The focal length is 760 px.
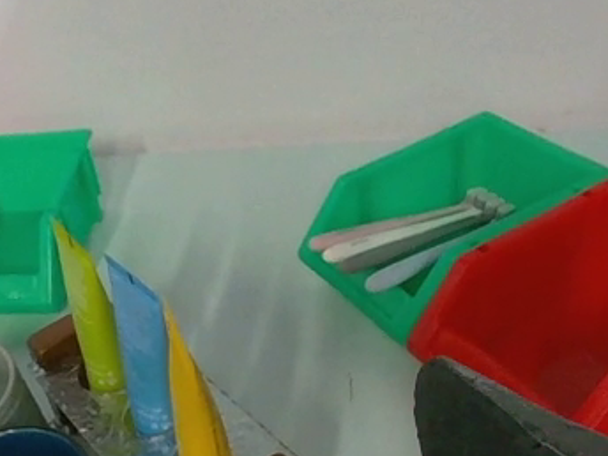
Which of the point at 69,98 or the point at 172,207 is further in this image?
the point at 69,98

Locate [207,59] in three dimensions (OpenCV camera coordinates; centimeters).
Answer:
(-9.4, -15.9, 72.5)

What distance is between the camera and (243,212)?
2.145 feet

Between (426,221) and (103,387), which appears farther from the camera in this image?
(426,221)

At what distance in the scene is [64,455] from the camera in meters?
0.367

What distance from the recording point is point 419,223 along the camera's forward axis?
0.568 m

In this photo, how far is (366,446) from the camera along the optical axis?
1.496 feet

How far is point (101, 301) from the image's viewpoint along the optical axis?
1.281 feet

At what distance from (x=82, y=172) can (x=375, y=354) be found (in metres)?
0.282

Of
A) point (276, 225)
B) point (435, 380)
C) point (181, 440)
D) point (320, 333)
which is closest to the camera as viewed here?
point (435, 380)

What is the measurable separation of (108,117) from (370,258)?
14.39 inches

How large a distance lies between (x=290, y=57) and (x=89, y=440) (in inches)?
17.30

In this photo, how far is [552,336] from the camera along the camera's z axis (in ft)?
1.694

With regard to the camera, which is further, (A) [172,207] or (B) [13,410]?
(A) [172,207]

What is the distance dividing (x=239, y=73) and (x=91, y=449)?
42.2 cm

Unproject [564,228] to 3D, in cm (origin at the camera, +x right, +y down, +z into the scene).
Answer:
(15.9, 0.2, 50.2)

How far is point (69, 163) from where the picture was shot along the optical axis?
0.595 metres

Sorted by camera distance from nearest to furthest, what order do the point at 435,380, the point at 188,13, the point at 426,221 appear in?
the point at 435,380
the point at 426,221
the point at 188,13

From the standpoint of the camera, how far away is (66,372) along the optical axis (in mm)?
428

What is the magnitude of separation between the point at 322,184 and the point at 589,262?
23.4 cm

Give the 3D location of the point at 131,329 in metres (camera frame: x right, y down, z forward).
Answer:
(-0.084, 0.049, 0.357)

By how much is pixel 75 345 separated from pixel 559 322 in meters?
0.315

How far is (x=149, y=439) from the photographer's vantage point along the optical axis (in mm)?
390
